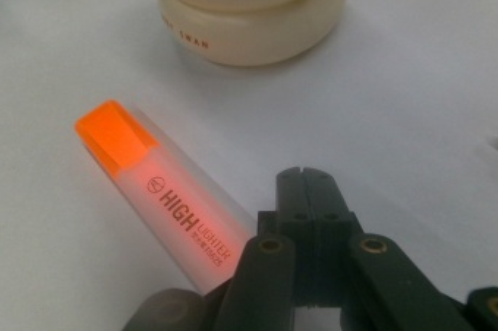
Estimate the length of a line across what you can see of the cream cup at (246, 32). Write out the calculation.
Actual size ≈ 8.0 cm
Edge pixels: (172, 32), (330, 32)
Apparent size = 330 - 172 = 158 px
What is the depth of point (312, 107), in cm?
15.4
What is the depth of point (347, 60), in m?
0.17
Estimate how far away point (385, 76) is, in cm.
15.9
